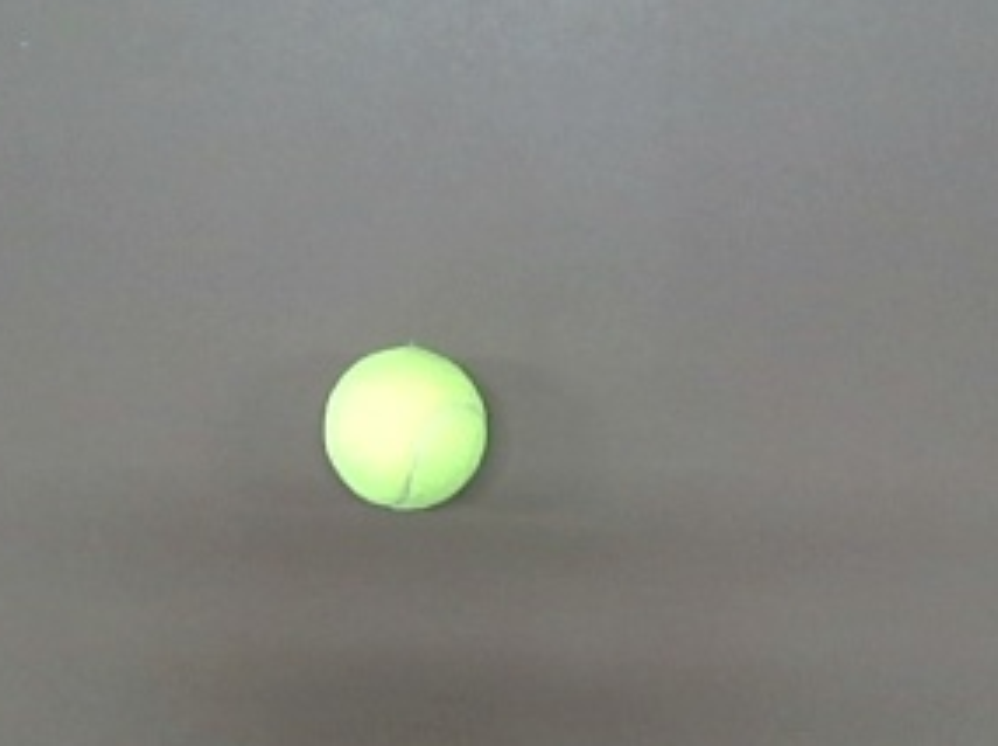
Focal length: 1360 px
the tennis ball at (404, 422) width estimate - 6.4 cm.
